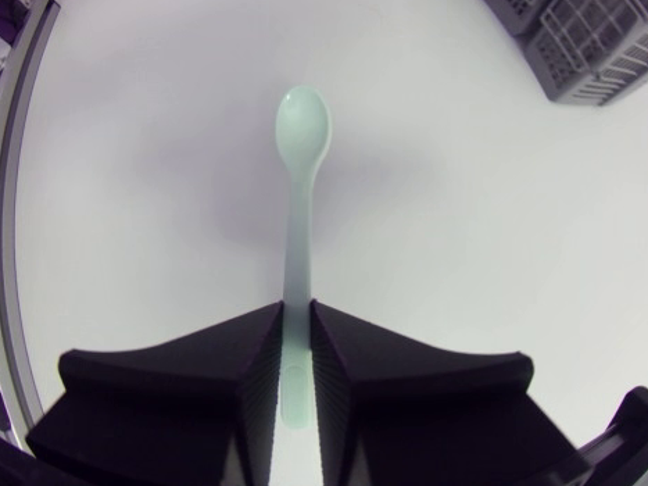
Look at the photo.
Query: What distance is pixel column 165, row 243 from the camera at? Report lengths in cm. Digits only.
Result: 16
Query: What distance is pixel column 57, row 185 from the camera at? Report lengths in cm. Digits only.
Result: 17
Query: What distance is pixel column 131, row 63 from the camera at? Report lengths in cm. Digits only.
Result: 18
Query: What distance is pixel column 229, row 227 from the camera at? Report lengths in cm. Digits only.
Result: 16
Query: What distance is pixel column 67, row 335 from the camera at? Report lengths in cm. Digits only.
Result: 16
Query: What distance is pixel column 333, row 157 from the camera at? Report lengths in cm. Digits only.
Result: 17
